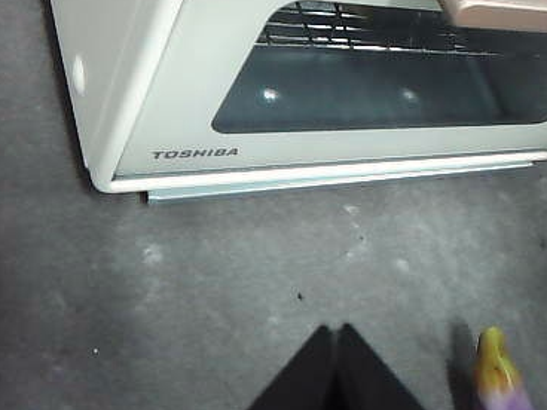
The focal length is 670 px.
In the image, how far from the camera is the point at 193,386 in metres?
0.319

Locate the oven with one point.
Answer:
[369, 0]

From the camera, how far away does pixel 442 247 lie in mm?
417

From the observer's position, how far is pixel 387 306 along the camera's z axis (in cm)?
38.0

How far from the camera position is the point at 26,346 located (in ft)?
0.995

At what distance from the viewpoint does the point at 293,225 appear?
38.4 cm

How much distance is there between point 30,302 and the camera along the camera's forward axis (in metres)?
0.313

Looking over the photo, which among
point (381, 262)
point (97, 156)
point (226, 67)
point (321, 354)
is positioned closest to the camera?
point (321, 354)

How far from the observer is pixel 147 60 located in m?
0.246

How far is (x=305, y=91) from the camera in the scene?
40.7 cm

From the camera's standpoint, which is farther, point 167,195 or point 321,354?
point 167,195

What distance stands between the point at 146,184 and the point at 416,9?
0.148m

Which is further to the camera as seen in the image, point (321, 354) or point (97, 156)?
point (97, 156)

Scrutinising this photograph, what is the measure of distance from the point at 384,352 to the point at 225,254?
101 mm

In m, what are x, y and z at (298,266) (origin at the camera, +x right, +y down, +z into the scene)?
(0.014, 0.034, 0.372)

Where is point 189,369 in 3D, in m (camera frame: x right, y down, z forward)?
(-0.039, 0.076, 0.323)

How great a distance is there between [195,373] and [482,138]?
0.702 feet

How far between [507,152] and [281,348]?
0.203m
